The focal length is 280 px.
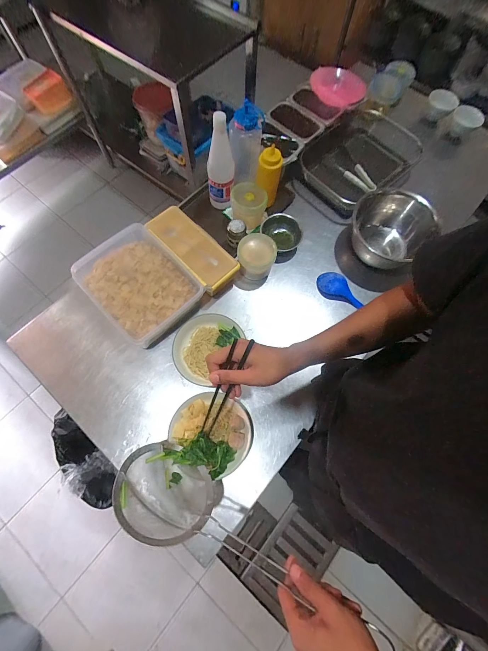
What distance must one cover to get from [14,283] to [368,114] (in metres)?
1.832

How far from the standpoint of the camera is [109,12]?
42.22 inches

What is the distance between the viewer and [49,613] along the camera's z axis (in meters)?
1.101

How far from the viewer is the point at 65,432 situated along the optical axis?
950 mm

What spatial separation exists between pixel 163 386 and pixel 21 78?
60.84 inches

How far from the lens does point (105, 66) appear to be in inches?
57.10

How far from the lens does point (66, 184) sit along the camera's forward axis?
5.126 feet

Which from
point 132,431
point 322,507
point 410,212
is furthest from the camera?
point 410,212

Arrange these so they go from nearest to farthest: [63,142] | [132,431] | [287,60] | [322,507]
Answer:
1. [322,507]
2. [132,431]
3. [63,142]
4. [287,60]

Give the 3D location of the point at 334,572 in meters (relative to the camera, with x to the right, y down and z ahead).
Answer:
(0.402, 1.091, 1.217)

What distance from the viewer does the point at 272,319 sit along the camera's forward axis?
739mm

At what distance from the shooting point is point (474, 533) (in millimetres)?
338

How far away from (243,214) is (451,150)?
818mm

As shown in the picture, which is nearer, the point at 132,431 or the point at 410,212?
the point at 132,431

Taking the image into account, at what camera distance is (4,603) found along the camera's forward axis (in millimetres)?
1088

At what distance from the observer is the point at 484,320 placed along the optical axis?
0.373m

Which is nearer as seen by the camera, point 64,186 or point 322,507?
point 322,507

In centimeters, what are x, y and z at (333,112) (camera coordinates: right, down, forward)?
(28.1, -66.9, 86.5)

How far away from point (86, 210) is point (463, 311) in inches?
73.04

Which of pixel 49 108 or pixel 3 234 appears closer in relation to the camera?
pixel 49 108

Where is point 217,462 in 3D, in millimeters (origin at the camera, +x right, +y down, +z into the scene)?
(-54, 279, 562)

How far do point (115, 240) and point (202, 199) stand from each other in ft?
0.954

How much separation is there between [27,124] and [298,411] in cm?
168.0
